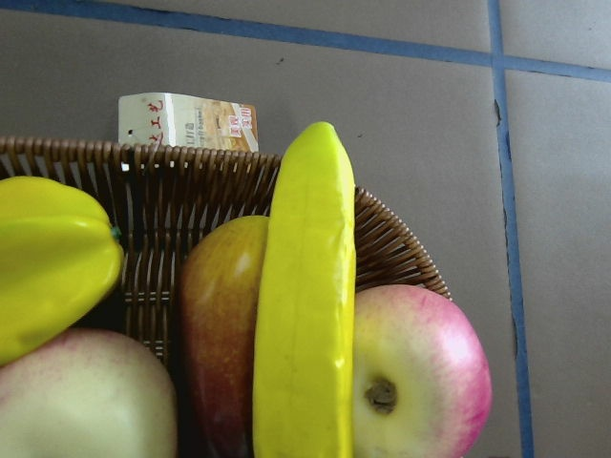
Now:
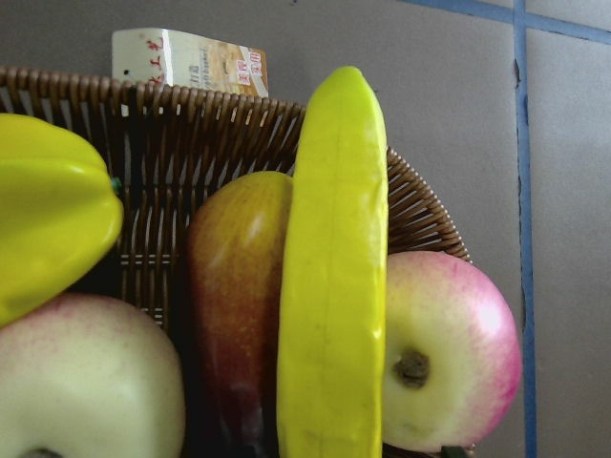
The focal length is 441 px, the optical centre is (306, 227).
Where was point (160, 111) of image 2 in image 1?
[156, 167]
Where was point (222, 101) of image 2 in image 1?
[210, 157]
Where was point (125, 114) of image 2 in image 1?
[126, 170]
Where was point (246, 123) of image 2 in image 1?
[233, 174]
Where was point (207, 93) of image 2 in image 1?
[196, 150]
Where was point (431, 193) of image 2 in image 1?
[406, 230]
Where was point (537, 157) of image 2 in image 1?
[522, 190]
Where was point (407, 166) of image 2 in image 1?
[382, 206]
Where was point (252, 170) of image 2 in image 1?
[242, 214]
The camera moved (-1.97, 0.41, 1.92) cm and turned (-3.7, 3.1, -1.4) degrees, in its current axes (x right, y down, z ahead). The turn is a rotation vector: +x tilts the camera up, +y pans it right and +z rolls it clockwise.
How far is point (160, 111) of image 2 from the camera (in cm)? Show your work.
In image 1: (156, 167)
Lens distortion: small
Corrected for the turn = (156, 167) rotated by (3.7, -3.1, 1.4) degrees = (129, 132)
Disparity in x = 129 - 160 = -31 px
Pixels from centre = 129 - 306 = -177 px
Depth = (focal length · move right - pixels from centre · move ahead) / disparity = (441 · (-1.97) - (-177) · 1.92) / (-31) = (-868.77 - (-339.84)) / (-31) = -528.93 / (-31) = 17.1 cm
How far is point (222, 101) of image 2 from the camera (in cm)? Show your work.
In image 1: (210, 157)
Lens distortion: small
Corrected for the turn = (210, 157) rotated by (3.7, -3.1, 1.4) degrees = (185, 124)
Disparity in x = 185 - 222 = -37 px
Pixels from centre = 185 - 306 = -121 px
Depth = (focal length · move right - pixels from centre · move ahead) / disparity = (441 · (-1.97) - (-121) · 1.92) / (-37) = (-868.77 - (-232.32)) / (-37) = -636.45 / (-37) = 17.2 cm
